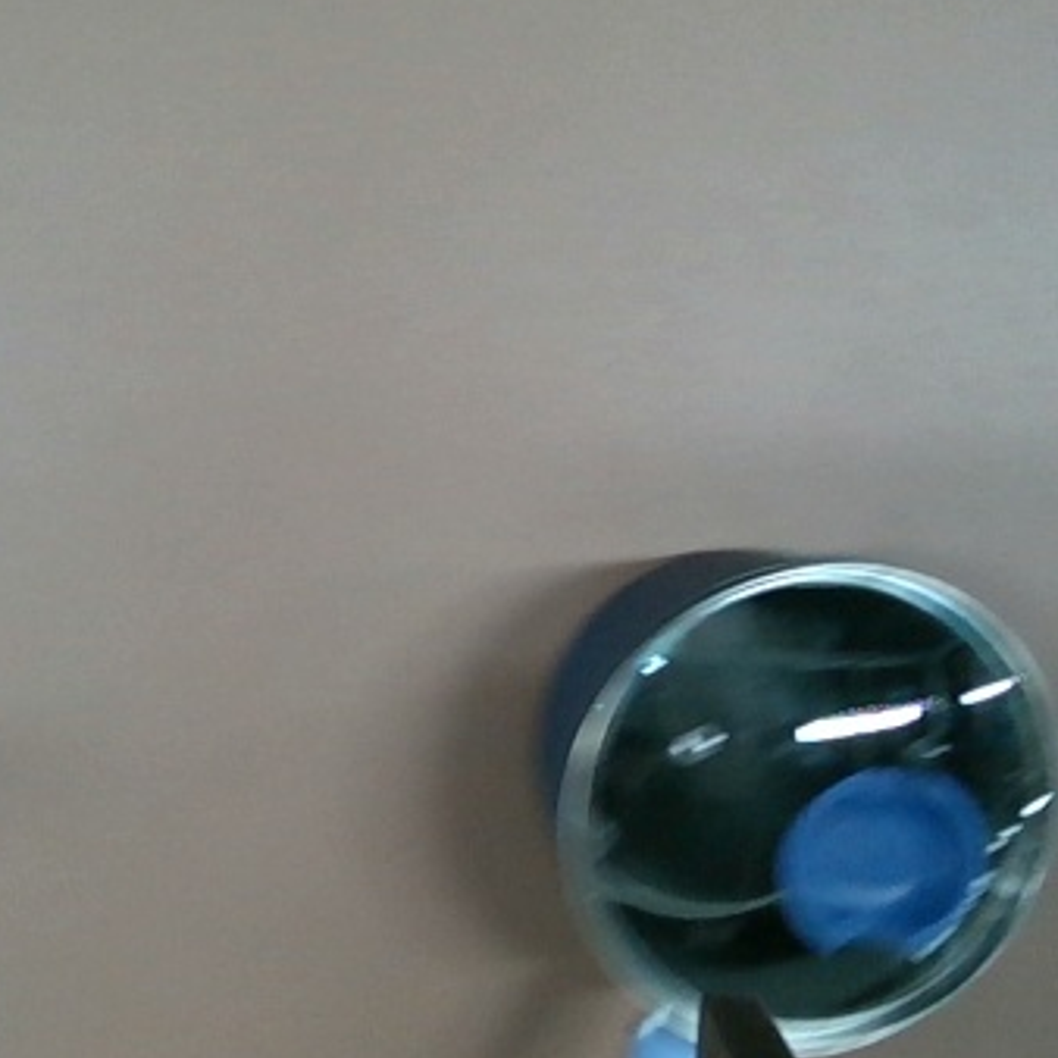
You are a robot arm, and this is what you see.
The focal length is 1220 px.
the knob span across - 2.5 inches
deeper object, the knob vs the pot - the pot
